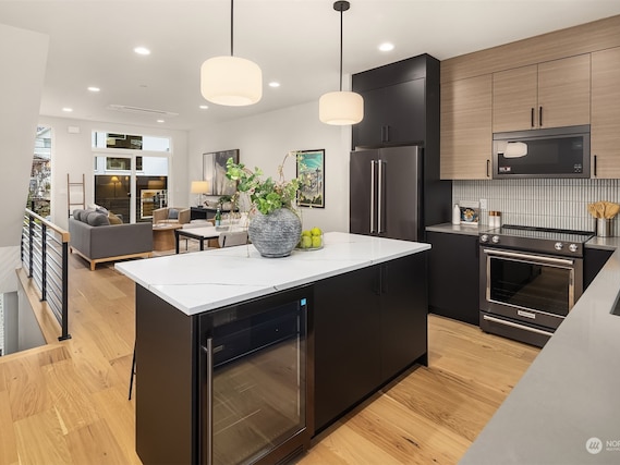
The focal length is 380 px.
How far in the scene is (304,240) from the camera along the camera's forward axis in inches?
96.0

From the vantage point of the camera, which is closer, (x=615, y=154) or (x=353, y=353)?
(x=353, y=353)

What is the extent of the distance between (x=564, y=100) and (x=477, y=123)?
71 cm

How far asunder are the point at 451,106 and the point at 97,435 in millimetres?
3863

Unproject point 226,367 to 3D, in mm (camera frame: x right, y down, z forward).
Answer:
(-340, 548, 1537)

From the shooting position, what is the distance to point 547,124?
312 centimetres

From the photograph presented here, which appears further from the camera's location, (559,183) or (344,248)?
(559,183)

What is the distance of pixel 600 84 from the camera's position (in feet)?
9.35

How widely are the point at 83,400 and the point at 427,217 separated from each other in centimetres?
315

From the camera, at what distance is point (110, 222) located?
20.2 ft

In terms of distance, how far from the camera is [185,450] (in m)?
1.46

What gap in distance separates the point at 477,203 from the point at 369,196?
44.9 inches

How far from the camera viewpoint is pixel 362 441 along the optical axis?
77.6 inches

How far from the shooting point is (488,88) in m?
3.45

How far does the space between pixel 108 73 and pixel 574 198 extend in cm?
516

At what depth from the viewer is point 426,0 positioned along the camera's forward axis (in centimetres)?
264

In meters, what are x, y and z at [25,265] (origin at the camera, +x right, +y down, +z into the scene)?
(-4.14, 0.48, 5.58)

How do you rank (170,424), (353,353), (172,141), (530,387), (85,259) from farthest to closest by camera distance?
(172,141), (85,259), (353,353), (170,424), (530,387)

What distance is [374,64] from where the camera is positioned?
155 inches

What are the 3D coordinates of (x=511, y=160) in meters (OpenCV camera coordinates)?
(1.82, -0.65, 3.35)

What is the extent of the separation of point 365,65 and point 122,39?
2358 millimetres

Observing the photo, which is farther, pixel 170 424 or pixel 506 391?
pixel 506 391

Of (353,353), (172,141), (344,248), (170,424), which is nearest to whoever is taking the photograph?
(170,424)
